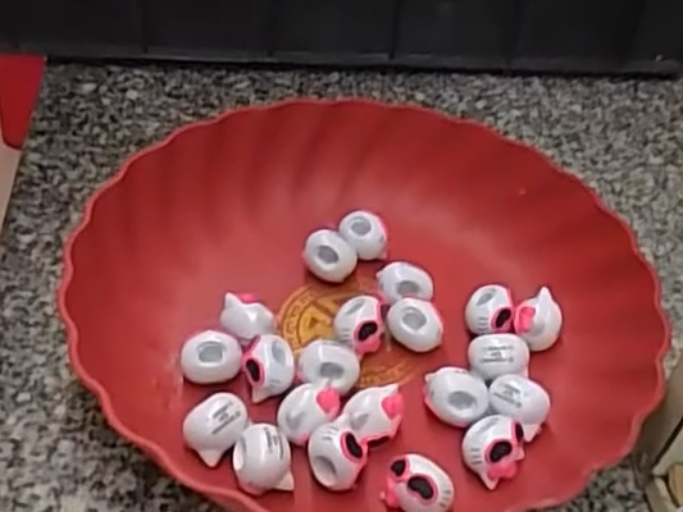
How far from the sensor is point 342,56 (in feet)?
1.861

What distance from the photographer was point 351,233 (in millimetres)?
416

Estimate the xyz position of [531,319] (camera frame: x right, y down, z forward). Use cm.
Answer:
(8.5, 2.8, 38.2)

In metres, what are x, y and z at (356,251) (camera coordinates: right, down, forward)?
(0.008, -0.002, 0.416)

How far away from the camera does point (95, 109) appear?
513 mm

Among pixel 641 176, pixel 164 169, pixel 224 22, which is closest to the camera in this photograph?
pixel 164 169

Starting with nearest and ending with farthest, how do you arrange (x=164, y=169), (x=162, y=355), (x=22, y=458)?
(x=22, y=458)
(x=162, y=355)
(x=164, y=169)

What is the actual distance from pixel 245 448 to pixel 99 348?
82 mm

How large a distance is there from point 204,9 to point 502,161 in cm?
24.9

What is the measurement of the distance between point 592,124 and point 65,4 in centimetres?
35.5

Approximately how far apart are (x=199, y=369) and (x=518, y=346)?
0.446 ft

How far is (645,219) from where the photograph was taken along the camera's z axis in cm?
48.2

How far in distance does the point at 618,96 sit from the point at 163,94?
0.304m

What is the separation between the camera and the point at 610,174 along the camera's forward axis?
0.509 m

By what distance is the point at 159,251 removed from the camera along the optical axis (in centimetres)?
40.0

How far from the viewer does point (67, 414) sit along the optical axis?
1.134ft

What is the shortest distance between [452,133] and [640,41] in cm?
22.3

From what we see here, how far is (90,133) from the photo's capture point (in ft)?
1.622

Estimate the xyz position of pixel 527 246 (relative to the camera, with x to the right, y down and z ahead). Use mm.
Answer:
(92, -5, 424)

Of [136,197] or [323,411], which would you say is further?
[136,197]

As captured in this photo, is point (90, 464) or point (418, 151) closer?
point (90, 464)

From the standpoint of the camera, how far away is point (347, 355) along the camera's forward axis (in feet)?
1.154

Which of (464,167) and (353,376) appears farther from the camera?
(464,167)
